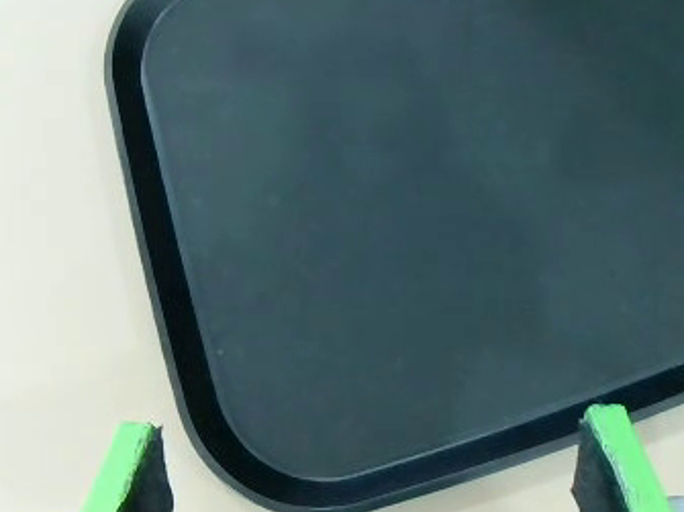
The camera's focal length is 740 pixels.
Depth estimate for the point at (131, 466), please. 4.7 in
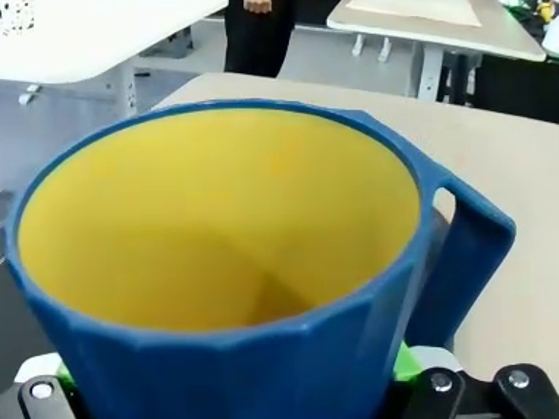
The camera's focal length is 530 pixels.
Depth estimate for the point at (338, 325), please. 2.8 in
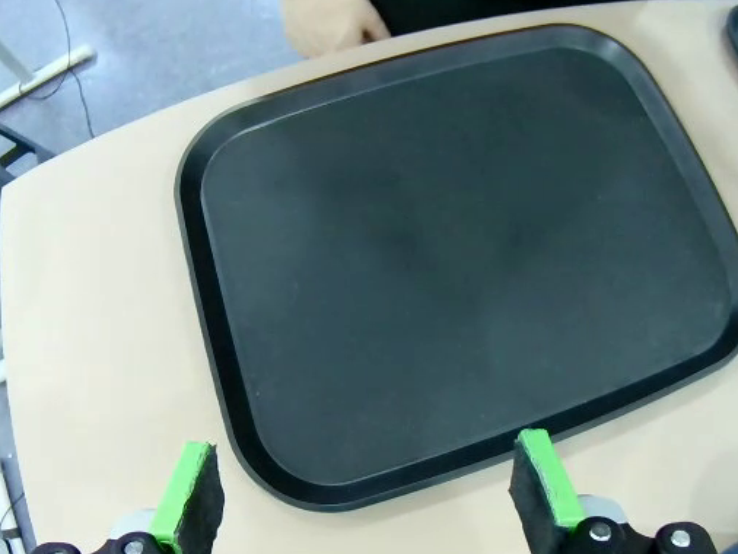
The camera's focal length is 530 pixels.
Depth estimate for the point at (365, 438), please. 11.2 in
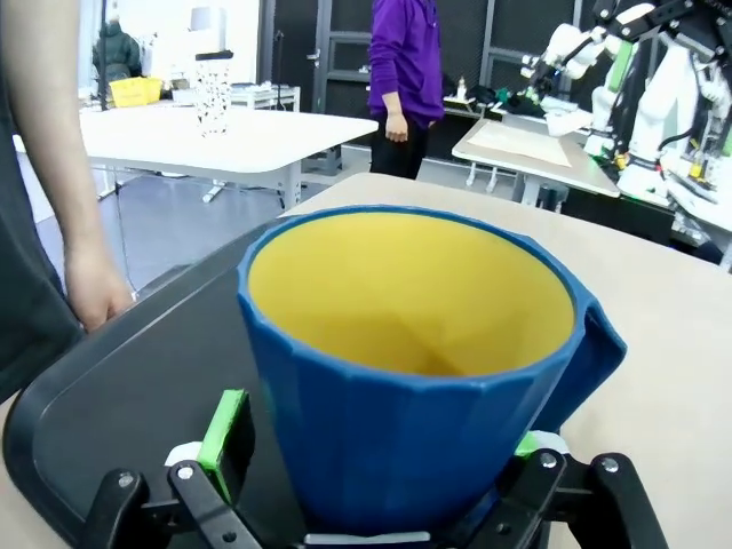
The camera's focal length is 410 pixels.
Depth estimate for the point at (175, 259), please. 78.8 in
